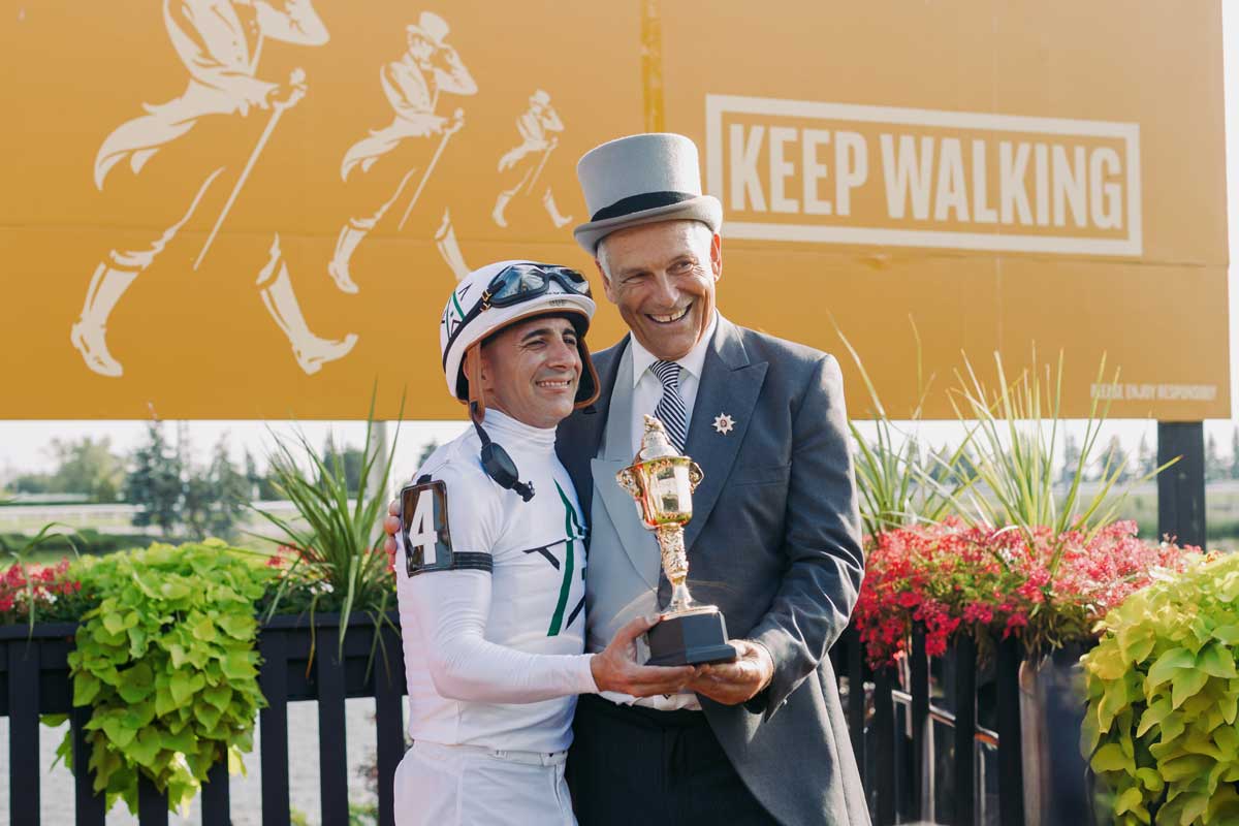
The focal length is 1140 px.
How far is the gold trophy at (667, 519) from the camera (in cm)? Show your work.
Edge pixels: (654, 417), (690, 666)
Real size: about 39.6 cm
Size in pixels = sqrt((690 - 654)^2 + (666 - 417)^2) = 252 px
Depth = focal length * real size / size in pixels = 1140 * 39.6 / 252 = 179.1 cm
